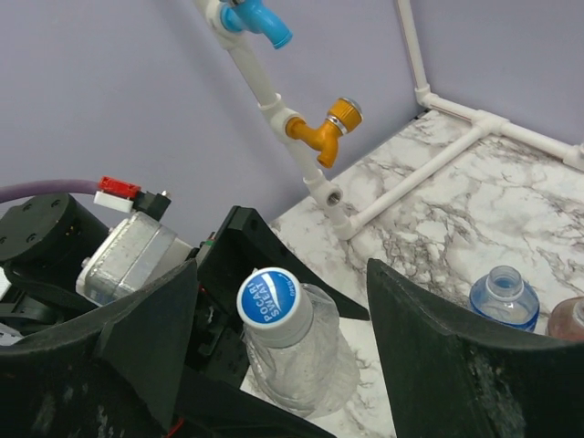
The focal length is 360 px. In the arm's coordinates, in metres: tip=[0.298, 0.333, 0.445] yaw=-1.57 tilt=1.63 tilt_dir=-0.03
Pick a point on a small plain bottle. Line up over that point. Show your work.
Small plain bottle: pixel (303, 364)
Spot straight below the gripper: (290, 281)
Offset right in the picture ≈ -0.012 m (as if seen from straight overhead; perspective puts the point's pixel right of the landing spot)
Offset up in the picture ≈ -0.017 m
Picture right, in the arm's axes = (cos(yaw), sin(yaw)) = (cos(-1.57), sin(-1.57)) = (0.001, -1.000)
Picture up, in the arm's axes = (-sin(yaw), cos(yaw)) = (1.000, 0.001)
Move = offset right * picture right + offset up * picture up = -0.012 * (0.001, -1.000) + (-0.017) * (1.000, 0.001) = (-0.017, 0.012) m
New position = tip + move = (0.298, 0.333) + (-0.017, 0.012) = (0.281, 0.345) m
Distance to move = sqrt((-0.017)^2 + 0.012^2) = 0.021 m
Already lined up (within 0.02 m)? 0.021 >= 0.02, so no
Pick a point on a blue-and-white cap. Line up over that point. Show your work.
Blue-and-white cap: pixel (275, 306)
Spot straight below the gripper: (290, 281)
Offset right in the picture ≈ -0.007 m
Offset up in the picture ≈ -0.009 m
Picture right, in the arm's axes = (cos(yaw), sin(yaw)) = (cos(-1.57), sin(-1.57)) = (0.001, -1.000)
Picture up, in the arm's axes = (-sin(yaw), cos(yaw)) = (1.000, 0.001)
Move = offset right * picture right + offset up * picture up = -0.007 * (0.001, -1.000) + (-0.009) * (1.000, 0.001) = (-0.009, 0.007) m
New position = tip + move = (0.298, 0.333) + (-0.009, 0.007) = (0.289, 0.340) m
Distance to move = sqrt((-0.009)^2 + 0.007^2) = 0.011 m
Already lined up (within 0.02 m)? 0.011 < 0.02, so yes
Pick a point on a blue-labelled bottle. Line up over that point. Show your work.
Blue-labelled bottle: pixel (502, 297)
Spot straight below the gripper: (290, 281)
Offset right in the picture ≈ 0.120 m
Offset up in the picture ≈ 0.088 m (as if seen from straight overhead; perspective puts the point's pixel below the landing spot)
Picture right, in the arm's axes = (cos(yaw), sin(yaw)) = (cos(-1.57), sin(-1.57)) = (0.001, -1.000)
Picture up, in the arm's axes = (-sin(yaw), cos(yaw)) = (1.000, 0.001)
Move = offset right * picture right + offset up * picture up = 0.120 * (0.001, -1.000) + 0.088 * (1.000, 0.001) = (0.088, -0.120) m
New position = tip + move = (0.298, 0.333) + (0.088, -0.120) = (0.386, 0.213) m
Distance to move = sqrt(0.088^2 + (-0.120)^2) = 0.149 m
Already lined up (within 0.02 m)? 0.149 >= 0.02, so no
